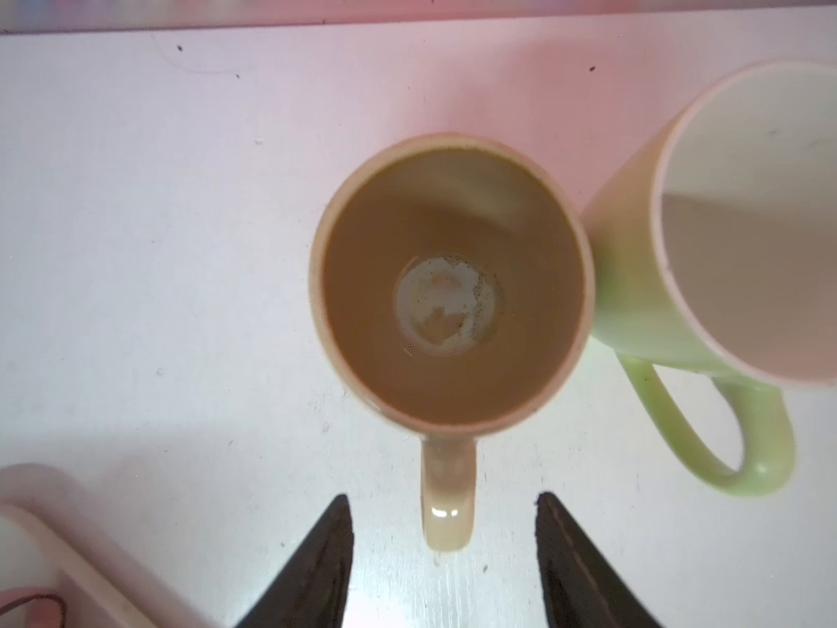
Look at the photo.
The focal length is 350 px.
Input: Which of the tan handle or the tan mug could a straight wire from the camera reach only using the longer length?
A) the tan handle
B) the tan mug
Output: B
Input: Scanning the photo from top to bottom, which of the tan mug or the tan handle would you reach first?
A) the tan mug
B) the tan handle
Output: A
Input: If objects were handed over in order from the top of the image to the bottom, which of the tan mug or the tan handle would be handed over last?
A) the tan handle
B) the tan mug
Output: A
